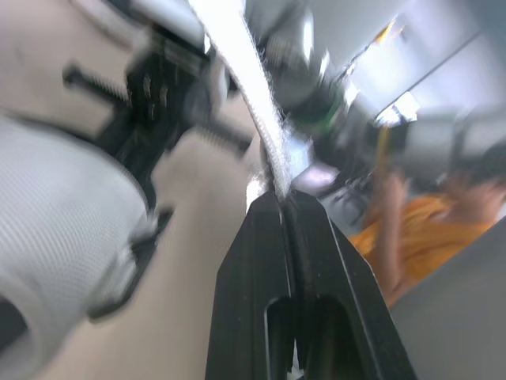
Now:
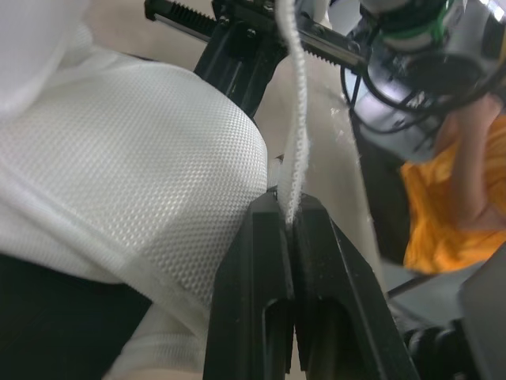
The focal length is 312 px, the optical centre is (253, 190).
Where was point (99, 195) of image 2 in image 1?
out of view
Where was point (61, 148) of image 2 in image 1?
out of view
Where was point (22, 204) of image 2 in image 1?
out of view
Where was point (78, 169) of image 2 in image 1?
out of view
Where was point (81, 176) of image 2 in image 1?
out of view
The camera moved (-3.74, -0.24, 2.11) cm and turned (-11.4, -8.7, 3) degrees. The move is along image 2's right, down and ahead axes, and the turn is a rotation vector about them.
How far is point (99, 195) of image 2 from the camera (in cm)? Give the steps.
Same point in image 1: out of view, so can't triangulate
Estimated depth ~ 7.4 cm
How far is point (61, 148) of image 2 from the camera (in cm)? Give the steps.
Same point in image 1: out of view, so can't triangulate
Estimated depth ~ 7.6 cm
